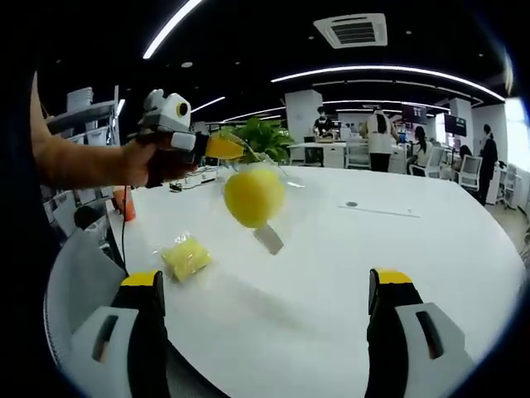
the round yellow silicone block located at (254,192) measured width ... 76 mm.
